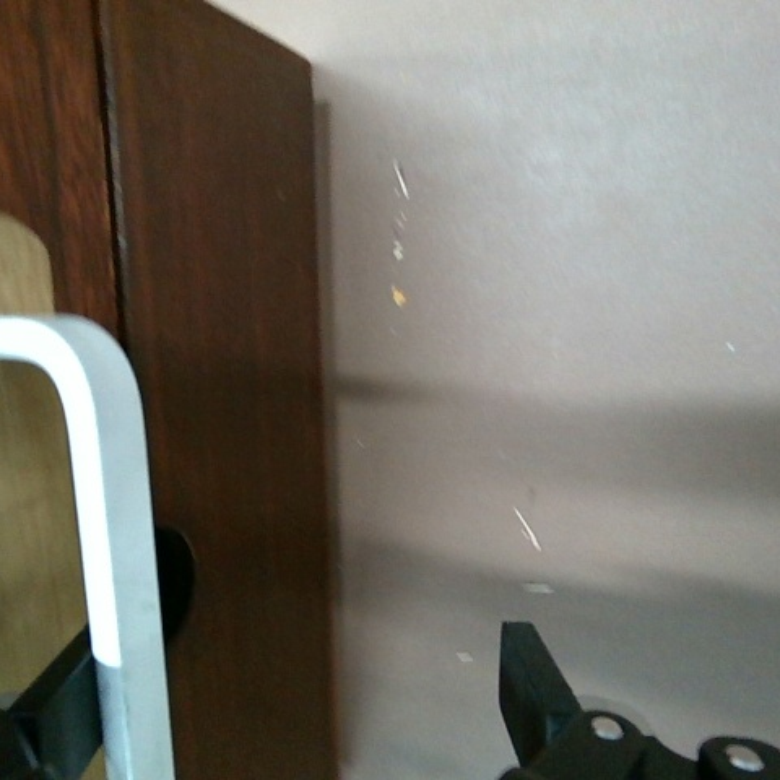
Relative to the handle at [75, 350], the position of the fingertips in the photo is lower.
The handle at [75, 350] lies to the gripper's left.
